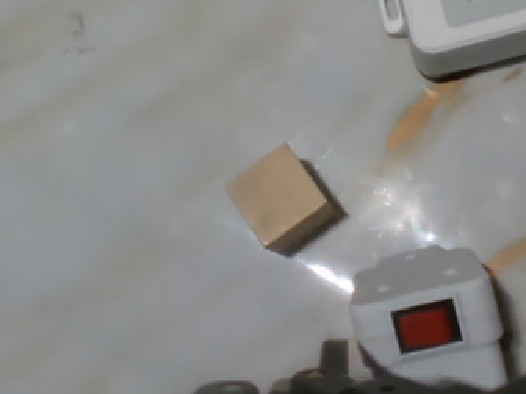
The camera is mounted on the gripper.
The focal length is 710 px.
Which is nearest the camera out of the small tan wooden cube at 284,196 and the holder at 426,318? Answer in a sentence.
Between the small tan wooden cube at 284,196 and the holder at 426,318, the one that comes first in depth is the holder.
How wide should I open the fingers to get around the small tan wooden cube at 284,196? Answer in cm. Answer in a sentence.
For the small tan wooden cube at 284,196, the width is 3.2 cm.
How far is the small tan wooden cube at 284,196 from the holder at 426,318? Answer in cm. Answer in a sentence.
The small tan wooden cube at 284,196 and the holder at 426,318 are 8.4 cm apart.
